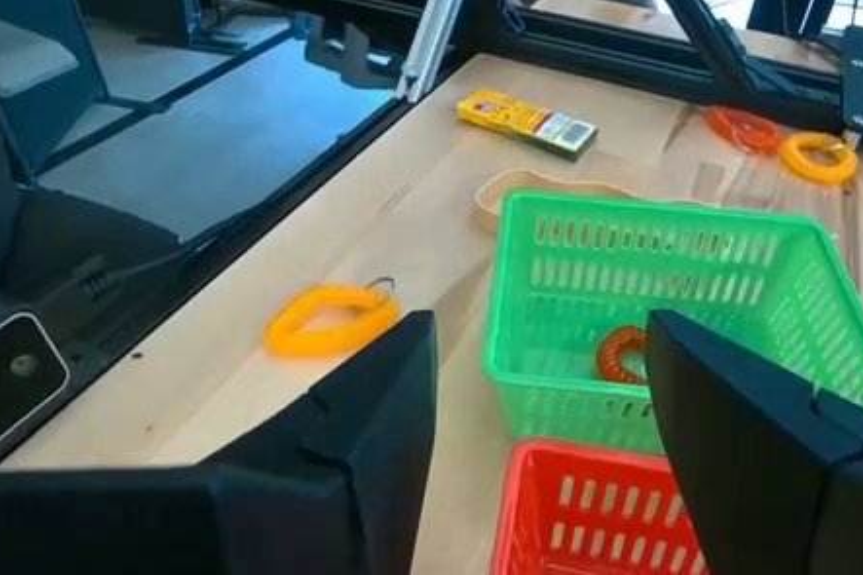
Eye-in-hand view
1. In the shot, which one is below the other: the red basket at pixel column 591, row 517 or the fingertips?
The red basket at pixel column 591, row 517
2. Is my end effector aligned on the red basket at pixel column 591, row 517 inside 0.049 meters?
No
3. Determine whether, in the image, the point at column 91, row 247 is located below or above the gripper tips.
Above
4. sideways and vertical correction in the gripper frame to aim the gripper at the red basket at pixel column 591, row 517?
Right by 0.022 meters, down by 0.111 meters
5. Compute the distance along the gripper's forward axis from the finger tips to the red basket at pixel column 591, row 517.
Approx. 0.067 meters
